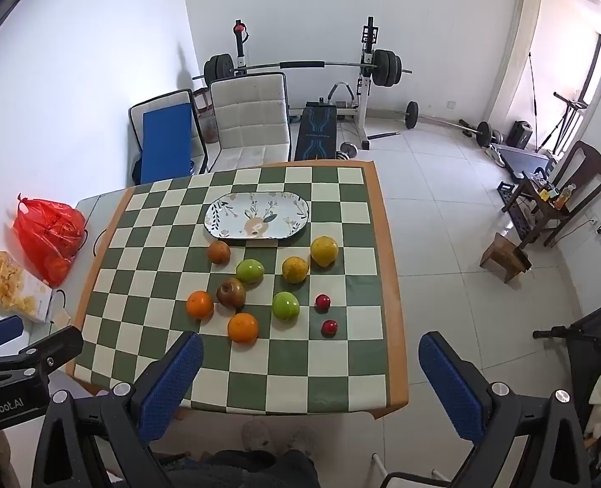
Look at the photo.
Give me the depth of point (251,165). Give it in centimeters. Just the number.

131.9

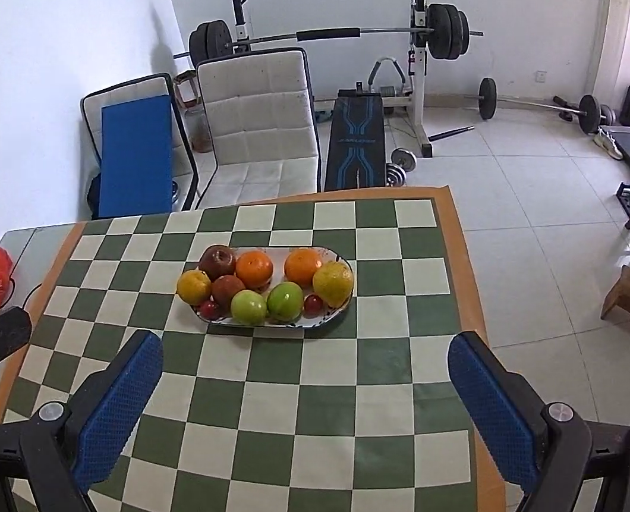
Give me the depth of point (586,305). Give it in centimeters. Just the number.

127.9

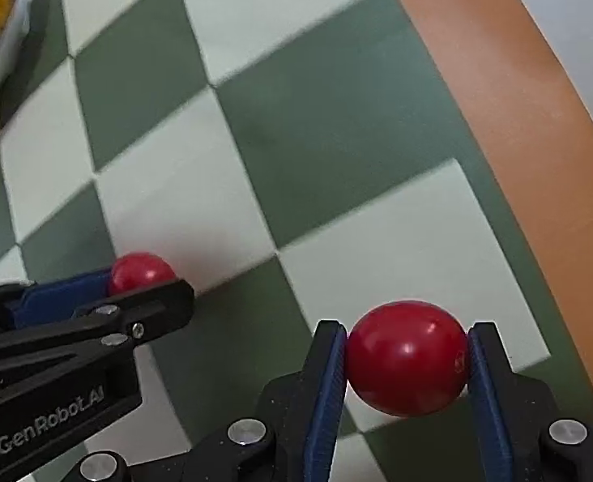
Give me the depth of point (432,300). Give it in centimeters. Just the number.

16.9

